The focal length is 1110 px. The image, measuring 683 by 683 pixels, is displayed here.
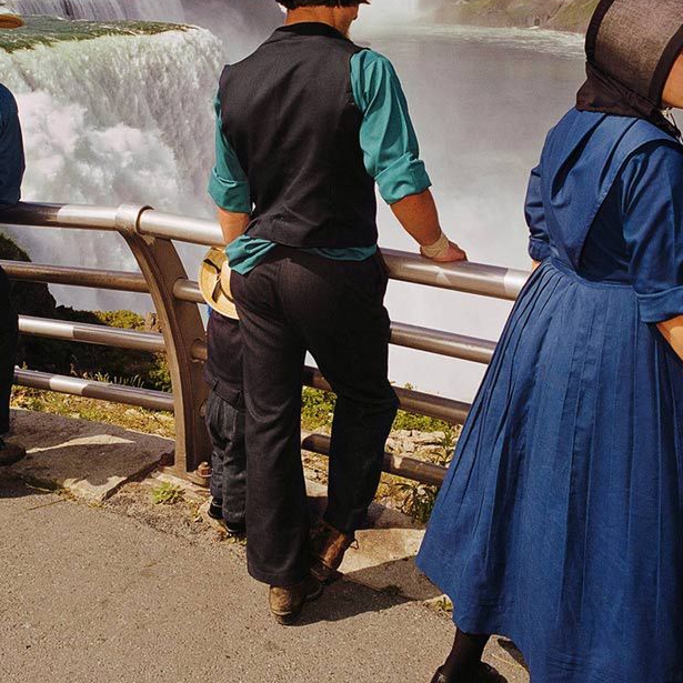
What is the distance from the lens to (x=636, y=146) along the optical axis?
195 centimetres

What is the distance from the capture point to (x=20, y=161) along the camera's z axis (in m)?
3.09

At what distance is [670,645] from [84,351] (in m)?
16.8

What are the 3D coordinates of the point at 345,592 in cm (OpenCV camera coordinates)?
(1, 62, 283)

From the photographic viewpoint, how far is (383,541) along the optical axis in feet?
10.0

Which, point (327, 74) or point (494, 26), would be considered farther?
point (494, 26)

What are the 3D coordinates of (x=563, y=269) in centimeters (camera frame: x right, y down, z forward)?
(43, -14, 217)

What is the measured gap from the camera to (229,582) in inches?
112

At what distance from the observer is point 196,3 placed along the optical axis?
53.0 m

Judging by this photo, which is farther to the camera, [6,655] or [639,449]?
[6,655]

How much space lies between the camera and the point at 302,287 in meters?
2.45

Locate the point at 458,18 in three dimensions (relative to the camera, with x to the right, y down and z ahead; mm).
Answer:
(8237, -22781, 77306)

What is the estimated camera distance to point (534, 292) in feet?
7.31

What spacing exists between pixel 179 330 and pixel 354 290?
0.88 metres

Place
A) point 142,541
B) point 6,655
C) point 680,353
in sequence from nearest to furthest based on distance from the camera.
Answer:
1. point 680,353
2. point 6,655
3. point 142,541

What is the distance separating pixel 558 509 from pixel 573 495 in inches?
1.6

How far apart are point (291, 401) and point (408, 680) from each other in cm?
66

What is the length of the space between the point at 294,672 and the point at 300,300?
821 millimetres

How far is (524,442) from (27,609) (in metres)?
1.30

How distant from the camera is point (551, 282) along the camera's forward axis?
85.8 inches

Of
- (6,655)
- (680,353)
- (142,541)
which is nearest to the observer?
(680,353)

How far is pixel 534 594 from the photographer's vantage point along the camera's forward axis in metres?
2.24

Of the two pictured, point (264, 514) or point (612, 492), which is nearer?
point (612, 492)
